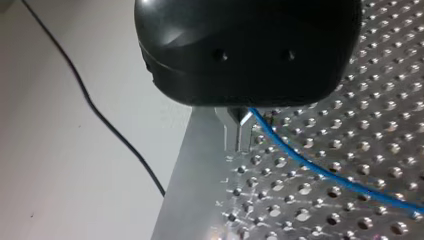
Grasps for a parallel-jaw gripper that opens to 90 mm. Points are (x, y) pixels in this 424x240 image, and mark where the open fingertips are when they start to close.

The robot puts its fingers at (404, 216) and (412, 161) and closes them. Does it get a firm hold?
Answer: No

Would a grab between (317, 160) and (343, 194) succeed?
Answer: No

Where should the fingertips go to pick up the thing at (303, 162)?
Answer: [[322, 195], [337, 159]]

